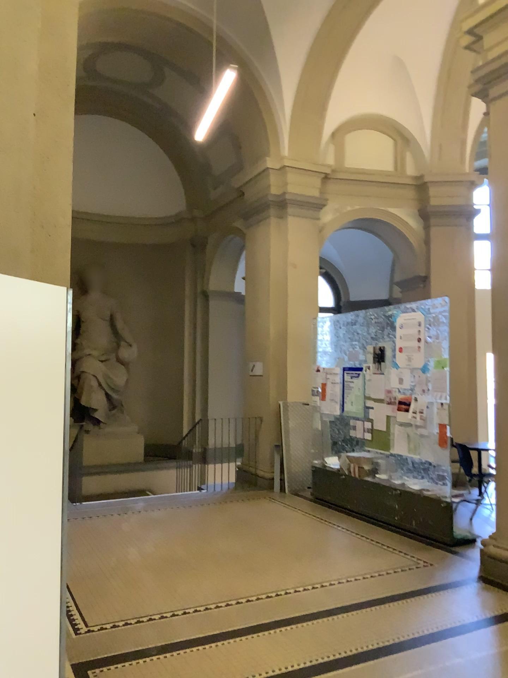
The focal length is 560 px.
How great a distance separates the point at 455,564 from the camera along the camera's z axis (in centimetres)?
483

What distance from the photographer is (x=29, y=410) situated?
190 centimetres

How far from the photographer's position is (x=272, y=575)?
15.0ft

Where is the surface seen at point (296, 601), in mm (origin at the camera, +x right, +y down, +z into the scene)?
(312, 1936, 4059)

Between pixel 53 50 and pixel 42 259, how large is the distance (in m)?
1.02

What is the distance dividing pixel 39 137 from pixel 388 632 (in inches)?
137

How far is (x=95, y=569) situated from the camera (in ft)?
14.9

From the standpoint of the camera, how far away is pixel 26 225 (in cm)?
243

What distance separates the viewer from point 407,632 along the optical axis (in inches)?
141

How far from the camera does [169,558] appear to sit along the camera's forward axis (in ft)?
16.1

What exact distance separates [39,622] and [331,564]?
11.3 ft

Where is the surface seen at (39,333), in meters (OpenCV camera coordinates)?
(-0.74, 0.01, 1.96)

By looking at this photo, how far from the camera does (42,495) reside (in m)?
1.95

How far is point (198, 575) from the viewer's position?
178 inches

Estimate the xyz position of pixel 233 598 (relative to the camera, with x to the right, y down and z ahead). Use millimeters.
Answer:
(-145, 1924, 4074)
